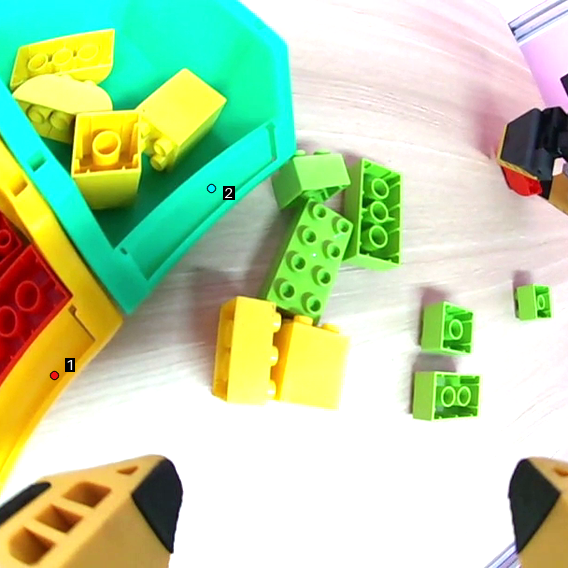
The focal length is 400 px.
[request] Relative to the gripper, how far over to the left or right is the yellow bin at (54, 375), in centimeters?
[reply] Left: 11.5 cm
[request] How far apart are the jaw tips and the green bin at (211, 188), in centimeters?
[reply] ~13.3 cm
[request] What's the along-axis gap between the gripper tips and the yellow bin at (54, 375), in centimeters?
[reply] ~3.3 cm
